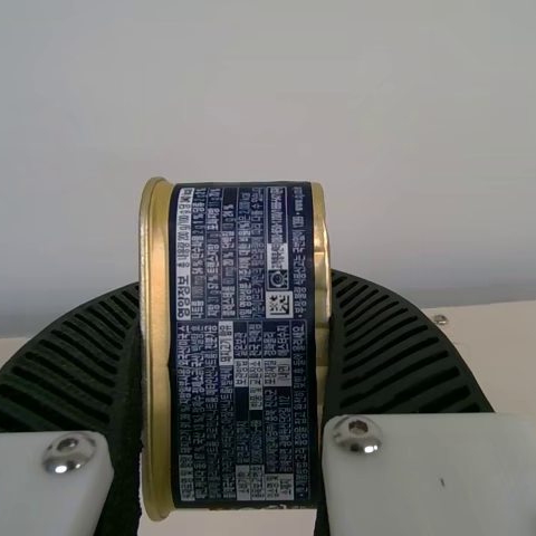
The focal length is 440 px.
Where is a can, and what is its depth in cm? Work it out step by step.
Pixel: (235, 256)
Opposite edges: (235, 183), (235, 508)
Apparent size = 508 - 183 = 325 px
Physical size: about 7.6 cm
Depth = focal length * physical size / apparent size = 440 * 7.6 / 325 = 10.3 cm
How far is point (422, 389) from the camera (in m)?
0.083
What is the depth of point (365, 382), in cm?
8.4
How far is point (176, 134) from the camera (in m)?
0.357
